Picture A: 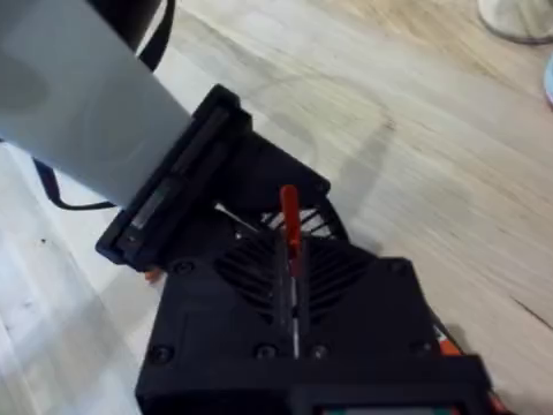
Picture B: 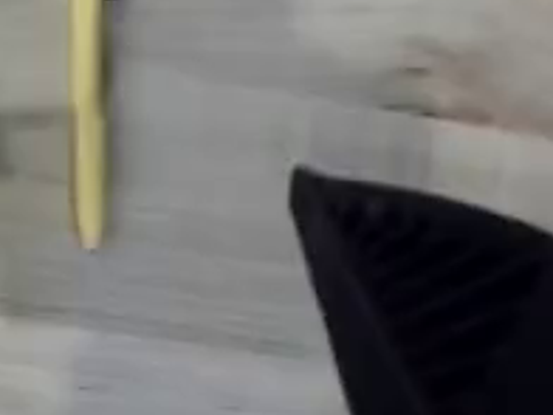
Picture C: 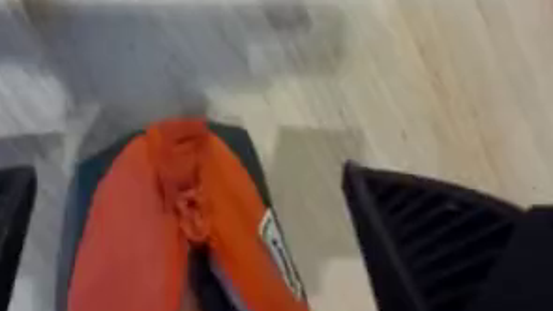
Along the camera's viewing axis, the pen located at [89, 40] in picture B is 32.6 cm out.
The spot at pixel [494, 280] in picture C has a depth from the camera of 13.5 cm.
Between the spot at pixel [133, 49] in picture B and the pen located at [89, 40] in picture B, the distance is 1.8 cm.
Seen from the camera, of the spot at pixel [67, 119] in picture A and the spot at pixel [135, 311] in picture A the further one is the spot at pixel [135, 311] in picture A.
